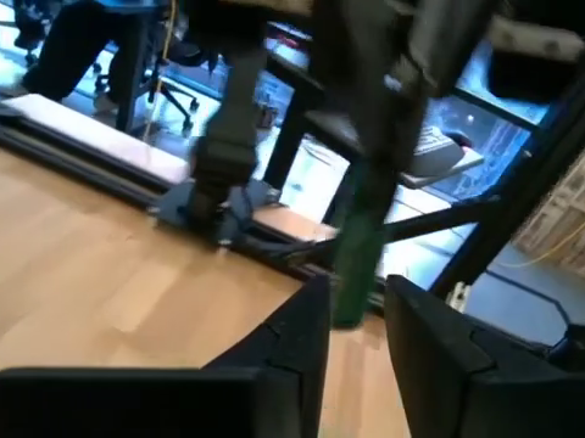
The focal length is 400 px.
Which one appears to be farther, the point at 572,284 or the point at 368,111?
the point at 572,284

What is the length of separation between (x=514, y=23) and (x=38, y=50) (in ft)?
10.363

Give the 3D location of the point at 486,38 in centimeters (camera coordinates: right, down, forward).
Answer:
(8.2, -7.7, 16.1)

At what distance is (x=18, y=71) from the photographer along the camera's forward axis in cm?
262.8

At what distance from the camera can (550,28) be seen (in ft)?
0.546

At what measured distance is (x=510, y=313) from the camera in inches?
93.25

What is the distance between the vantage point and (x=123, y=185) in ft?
1.947

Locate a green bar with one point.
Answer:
(352, 260)

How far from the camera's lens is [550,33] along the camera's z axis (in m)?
0.164

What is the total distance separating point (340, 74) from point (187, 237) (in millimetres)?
447

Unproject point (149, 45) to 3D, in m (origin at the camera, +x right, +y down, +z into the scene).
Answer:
(-0.737, -0.898, 2.092)

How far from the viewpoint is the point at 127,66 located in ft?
6.835

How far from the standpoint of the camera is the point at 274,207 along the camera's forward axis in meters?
0.701

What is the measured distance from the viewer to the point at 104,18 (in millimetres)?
2034

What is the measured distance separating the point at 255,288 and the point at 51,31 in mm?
2322

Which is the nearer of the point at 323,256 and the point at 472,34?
the point at 472,34

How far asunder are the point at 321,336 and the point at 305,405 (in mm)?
16

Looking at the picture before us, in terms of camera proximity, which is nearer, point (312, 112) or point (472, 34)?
point (472, 34)
